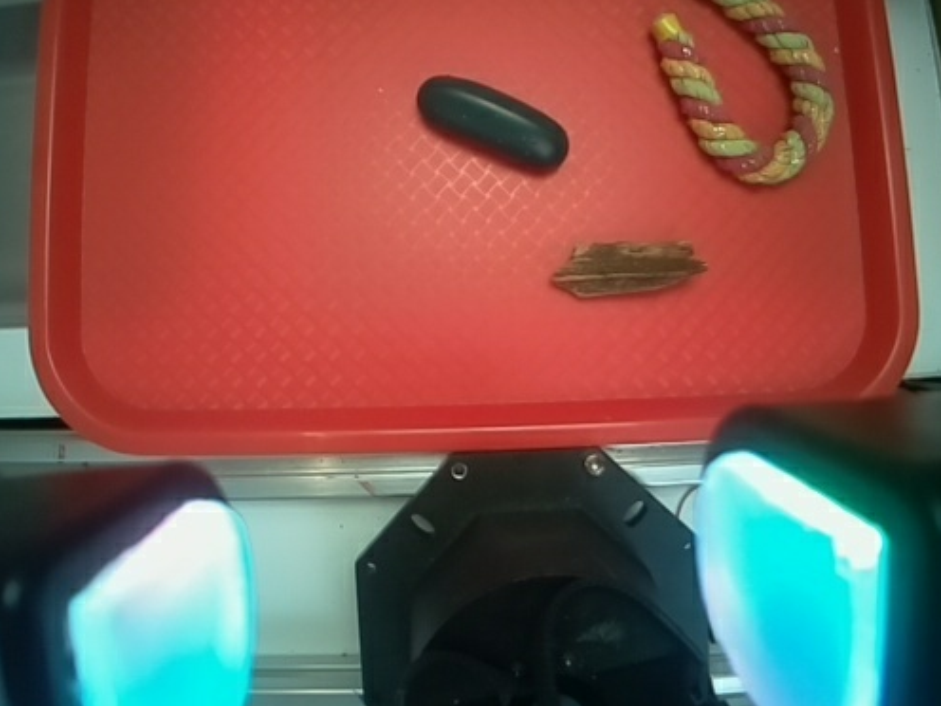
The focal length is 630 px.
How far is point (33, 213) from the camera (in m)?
0.291
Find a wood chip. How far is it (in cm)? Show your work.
Position in the image: (627, 268)
Edges: (558, 271), (706, 267)
Size in the image = √((706 - 558)² + (271 - 267)²) = 148 px
Actual size ≈ 7.0 cm
Distance = focal length · actual size / size in the image = 630 · 7.0 / 148 = 29.8 cm
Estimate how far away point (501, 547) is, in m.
0.233
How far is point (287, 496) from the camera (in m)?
0.293
